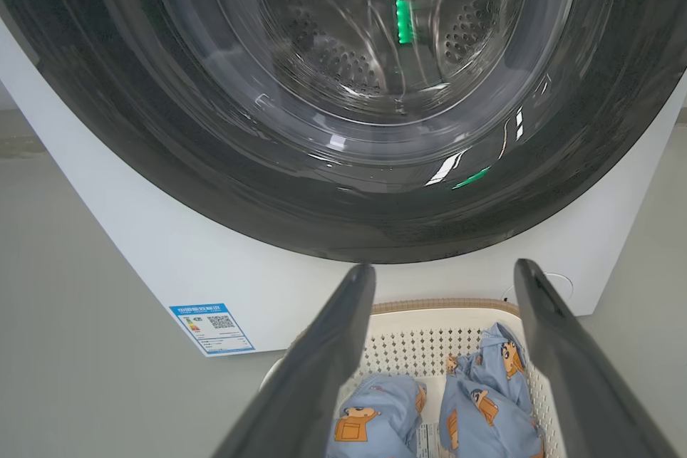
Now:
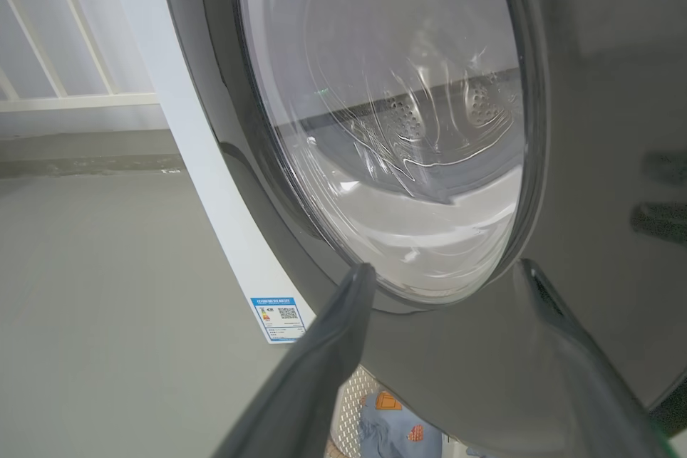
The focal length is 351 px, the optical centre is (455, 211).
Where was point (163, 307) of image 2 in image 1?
[80, 315]
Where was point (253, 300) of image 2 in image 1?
[173, 309]
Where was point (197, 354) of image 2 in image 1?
[119, 373]
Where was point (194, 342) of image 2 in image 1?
[116, 358]
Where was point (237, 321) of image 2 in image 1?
[169, 329]
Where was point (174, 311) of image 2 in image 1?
[93, 319]
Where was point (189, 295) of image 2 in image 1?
[111, 298]
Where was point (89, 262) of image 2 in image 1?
out of view
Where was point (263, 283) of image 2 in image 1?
[181, 288]
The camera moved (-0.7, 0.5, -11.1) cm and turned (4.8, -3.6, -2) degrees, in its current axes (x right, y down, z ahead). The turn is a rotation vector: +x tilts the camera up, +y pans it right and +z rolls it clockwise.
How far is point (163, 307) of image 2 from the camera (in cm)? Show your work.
In image 1: (80, 315)
Lens distortion: too large to triangulate
Estimated depth ≈ 66.5 cm
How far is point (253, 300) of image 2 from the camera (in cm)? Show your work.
In image 1: (173, 309)
Lens distortion: too large to triangulate
Estimated depth ≈ 52.1 cm
